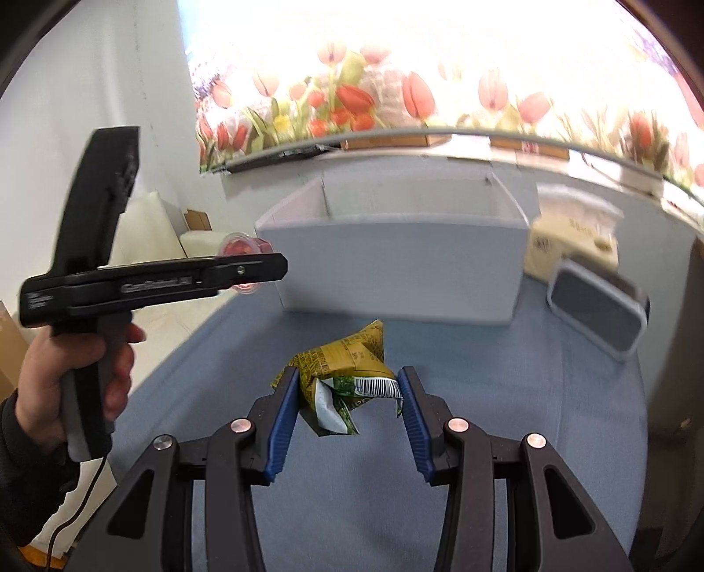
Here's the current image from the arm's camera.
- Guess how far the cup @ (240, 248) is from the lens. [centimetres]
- About 19.2 centimetres
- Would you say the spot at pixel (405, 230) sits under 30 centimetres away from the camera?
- Yes
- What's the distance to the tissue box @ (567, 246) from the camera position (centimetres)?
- About 24.9 centimetres
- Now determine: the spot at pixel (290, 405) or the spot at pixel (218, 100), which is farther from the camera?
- The spot at pixel (218, 100)
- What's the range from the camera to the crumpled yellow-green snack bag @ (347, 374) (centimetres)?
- About 11.1 centimetres
